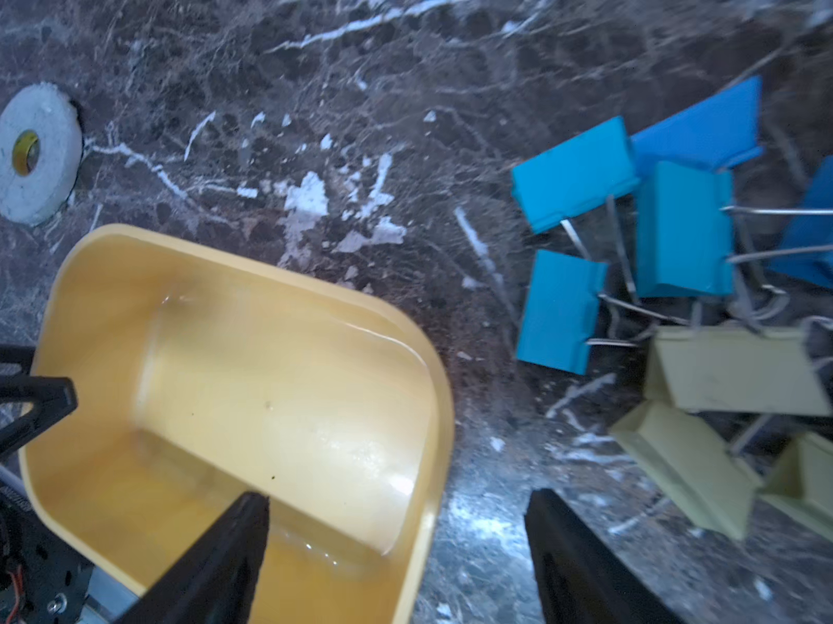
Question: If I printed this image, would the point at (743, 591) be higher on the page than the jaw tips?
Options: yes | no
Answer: no

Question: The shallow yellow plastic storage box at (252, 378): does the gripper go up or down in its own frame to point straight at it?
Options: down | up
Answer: down

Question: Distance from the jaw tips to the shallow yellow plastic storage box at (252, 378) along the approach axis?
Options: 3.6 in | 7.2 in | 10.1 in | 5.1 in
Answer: 5.1 in

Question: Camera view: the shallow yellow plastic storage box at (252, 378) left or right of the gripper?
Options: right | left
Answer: left

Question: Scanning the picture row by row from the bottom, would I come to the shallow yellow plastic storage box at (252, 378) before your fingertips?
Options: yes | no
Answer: no

